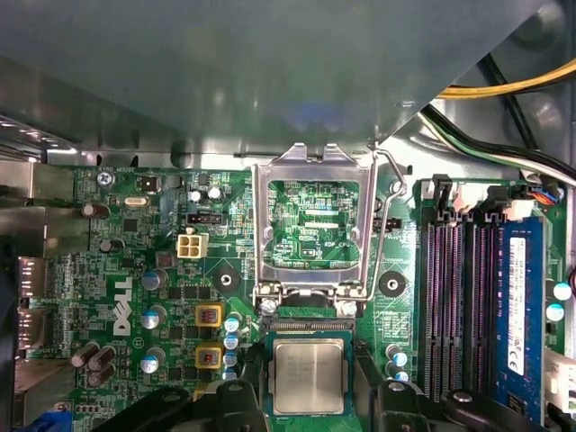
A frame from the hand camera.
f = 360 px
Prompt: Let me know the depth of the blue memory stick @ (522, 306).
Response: 13.8 centimetres

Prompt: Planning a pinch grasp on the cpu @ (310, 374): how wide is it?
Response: 3.1 centimetres

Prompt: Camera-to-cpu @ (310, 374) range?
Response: 15.0 centimetres

